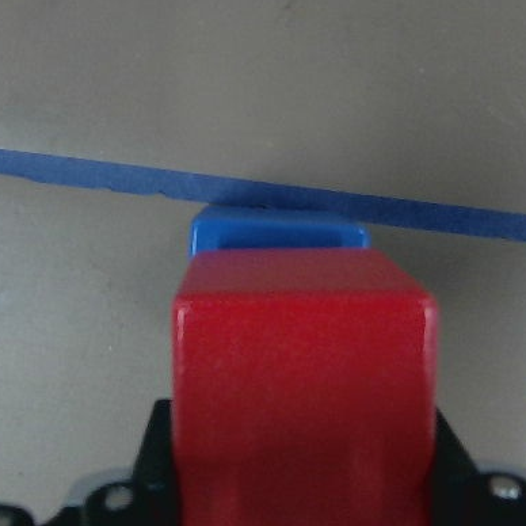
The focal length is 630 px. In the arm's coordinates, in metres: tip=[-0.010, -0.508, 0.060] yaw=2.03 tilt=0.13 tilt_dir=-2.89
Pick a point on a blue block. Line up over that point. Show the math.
Blue block: pixel (277, 231)
Spot straight below the gripper: (290, 430)
Gap right in the image ≈ -0.001 m
Gap up in the image ≈ 0.050 m
Image right, in the arm's axes = (cos(yaw), sin(yaw)) = (cos(2.03), sin(2.03)) = (-0.443, 0.896)
Image up, in the arm's axes = (-sin(yaw), cos(yaw)) = (-0.896, -0.443)
Move = gap right × image right + gap up × image up = -0.001 × (-0.443, 0.896) + 0.050 × (-0.896, -0.443) = (-0.044, -0.023) m
Target = tip + move = (-0.010, -0.508) + (-0.044, -0.023) = (-0.054, -0.531) m
Length of the move = √((-0.044)² + (-0.023)²) = 0.050 m
Lined up to begin with (within 0.02 m)? 0.050 ≥ 0.02, so no
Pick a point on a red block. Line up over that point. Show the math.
Red block: pixel (302, 380)
Spot straight below the gripper: (290, 430)
Gap right in the image ≈ -0.001 m
Gap up in the image ≈ 0.024 m
Image right, in the arm's axes = (cos(yaw), sin(yaw)) = (cos(2.03), sin(2.03)) = (-0.443, 0.896)
Image up, in the arm's axes = (-sin(yaw), cos(yaw)) = (-0.896, -0.443)
Move = gap right × image right + gap up × image up = -0.001 × (-0.443, 0.896) + 0.024 × (-0.896, -0.443) = (-0.021, -0.012) m
Target = tip + move = (-0.010, -0.508) + (-0.021, -0.012) = (-0.031, -0.520) m
Length of the move = √((-0.021)² + (-0.012)²) = 0.024 m
Lined up to begin with (within 0.02 m)? 0.024 ≥ 0.02, so no
